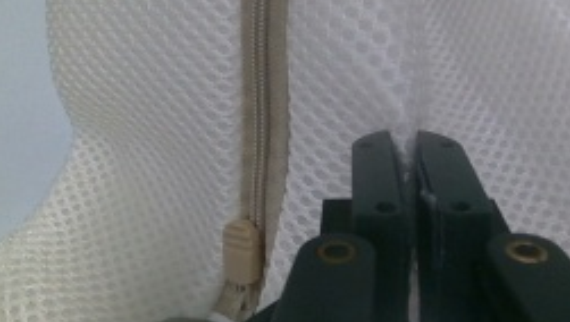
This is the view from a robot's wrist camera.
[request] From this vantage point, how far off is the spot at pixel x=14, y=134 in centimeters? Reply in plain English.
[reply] The spot at pixel x=14, y=134 appears at a camera distance of 20 cm.
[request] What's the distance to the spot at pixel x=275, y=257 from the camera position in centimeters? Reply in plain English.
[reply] The estimated depth of the spot at pixel x=275, y=257 from the camera is 11 cm.
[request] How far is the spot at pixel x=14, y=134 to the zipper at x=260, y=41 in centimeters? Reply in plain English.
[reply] As the crow flies, the spot at pixel x=14, y=134 to the zipper at x=260, y=41 is 13 cm.
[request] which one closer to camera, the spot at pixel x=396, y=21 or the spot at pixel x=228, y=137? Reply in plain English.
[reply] Comparing how far the spot at pixel x=396, y=21 and the spot at pixel x=228, y=137 are from the camera, the nearer is the spot at pixel x=396, y=21.
